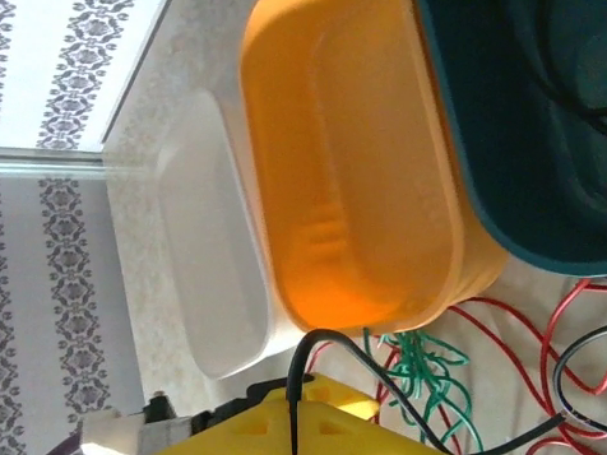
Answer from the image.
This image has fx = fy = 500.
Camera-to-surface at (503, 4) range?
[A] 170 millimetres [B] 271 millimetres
[B] 271 millimetres
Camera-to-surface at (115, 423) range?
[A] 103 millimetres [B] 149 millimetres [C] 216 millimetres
[C] 216 millimetres
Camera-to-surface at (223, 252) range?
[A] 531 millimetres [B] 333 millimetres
[A] 531 millimetres
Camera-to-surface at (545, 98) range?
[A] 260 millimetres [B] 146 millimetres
[A] 260 millimetres
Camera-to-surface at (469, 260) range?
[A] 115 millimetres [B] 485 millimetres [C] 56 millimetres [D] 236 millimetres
[D] 236 millimetres
